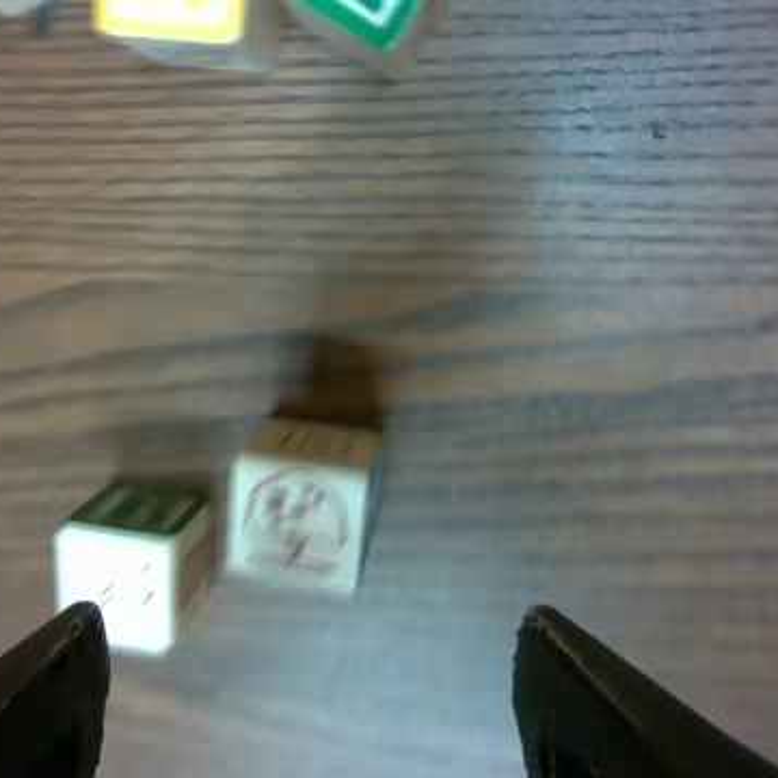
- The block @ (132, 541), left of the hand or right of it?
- left
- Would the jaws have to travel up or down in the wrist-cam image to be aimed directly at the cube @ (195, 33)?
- Up in the wrist-cam view.
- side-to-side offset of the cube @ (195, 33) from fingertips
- Something like 0.9 inches to the left.
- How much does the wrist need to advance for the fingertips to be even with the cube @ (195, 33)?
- 3.2 inches more.
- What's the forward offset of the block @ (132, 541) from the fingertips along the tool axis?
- Still 2.5 inches.
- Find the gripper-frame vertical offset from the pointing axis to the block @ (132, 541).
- The gripper should go 1.2 inches down.
